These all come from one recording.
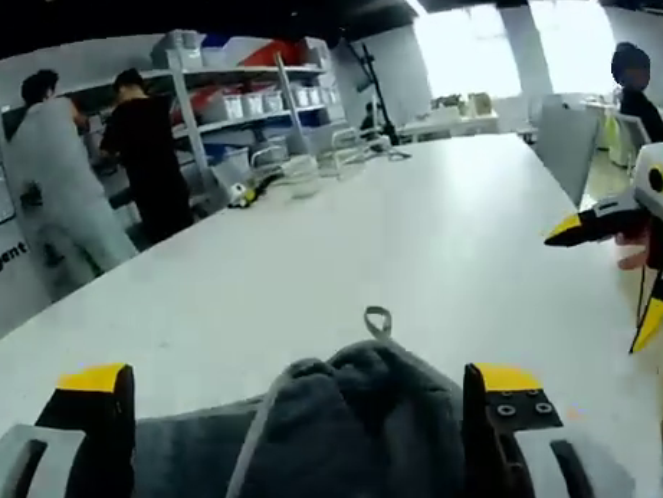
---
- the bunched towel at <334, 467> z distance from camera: 15.0 cm.
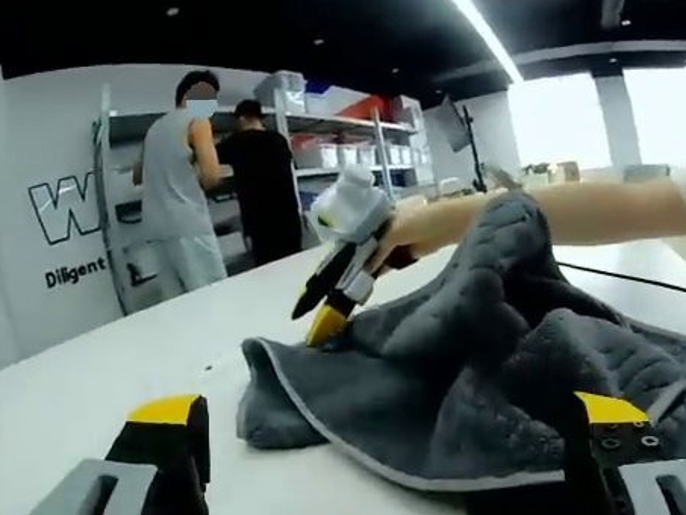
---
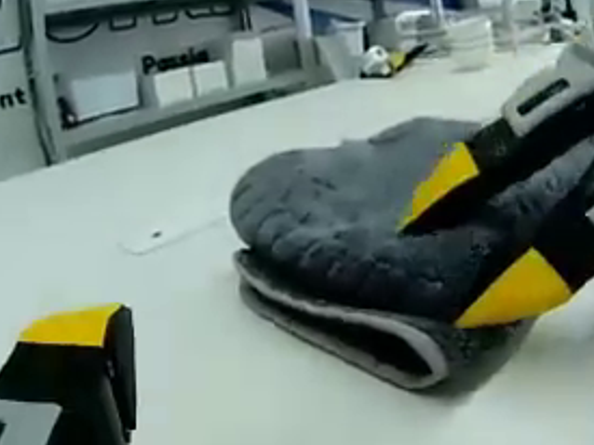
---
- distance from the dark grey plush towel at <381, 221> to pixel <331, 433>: 11.0 cm.
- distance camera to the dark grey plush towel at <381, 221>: 22.8 cm.
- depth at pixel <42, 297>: 31.0 cm.
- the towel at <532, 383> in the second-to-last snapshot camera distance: 12.0 cm.
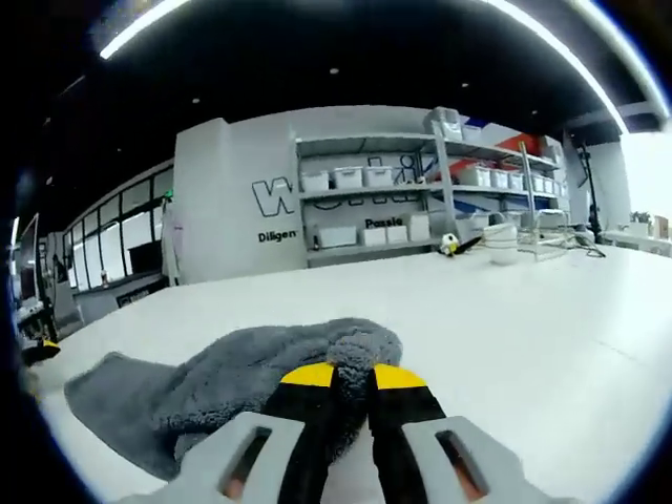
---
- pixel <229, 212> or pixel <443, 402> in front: Pixel <443, 402>.
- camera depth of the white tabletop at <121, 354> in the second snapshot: 47.1 cm.
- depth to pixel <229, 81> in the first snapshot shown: 299.4 cm.
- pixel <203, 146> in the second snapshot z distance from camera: 143.6 cm.
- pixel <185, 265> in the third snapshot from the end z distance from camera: 153.2 cm.
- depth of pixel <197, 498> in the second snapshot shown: 6.6 cm.
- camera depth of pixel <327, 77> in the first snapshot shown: 456.4 cm.
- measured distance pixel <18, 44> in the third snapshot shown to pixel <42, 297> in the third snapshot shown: 234.8 cm.
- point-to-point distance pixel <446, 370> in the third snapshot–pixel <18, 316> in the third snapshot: 28.4 cm.
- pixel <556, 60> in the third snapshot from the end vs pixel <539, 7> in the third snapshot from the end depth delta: 149.1 cm.
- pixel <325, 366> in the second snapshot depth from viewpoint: 28.9 cm.
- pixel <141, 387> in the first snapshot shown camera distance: 29.2 cm.
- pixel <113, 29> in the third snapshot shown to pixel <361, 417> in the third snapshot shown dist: 269.7 cm.
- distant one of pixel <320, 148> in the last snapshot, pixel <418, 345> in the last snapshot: Pixel <320, 148> in the last snapshot.
